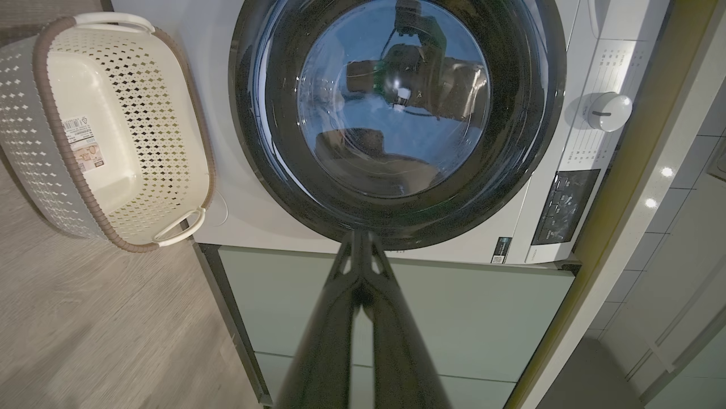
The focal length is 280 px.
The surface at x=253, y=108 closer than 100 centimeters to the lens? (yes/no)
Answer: yes
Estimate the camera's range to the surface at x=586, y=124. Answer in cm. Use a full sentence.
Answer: In camera coordinates, the surface at x=586, y=124 has a depth of 40.8 centimeters.
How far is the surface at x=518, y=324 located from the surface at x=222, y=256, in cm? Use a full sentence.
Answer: Going straight from the surface at x=518, y=324 to the surface at x=222, y=256 covers 69.7 centimeters.
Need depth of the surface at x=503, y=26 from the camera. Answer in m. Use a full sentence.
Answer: The distance from the camera to the surface at x=503, y=26 is 0.357 meters.
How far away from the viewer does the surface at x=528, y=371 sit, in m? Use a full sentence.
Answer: The distance from the camera to the surface at x=528, y=371 is 0.700 meters.
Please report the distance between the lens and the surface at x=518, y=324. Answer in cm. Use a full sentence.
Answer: From the viewpoint of this photo, the surface at x=518, y=324 is 61.3 centimeters away.
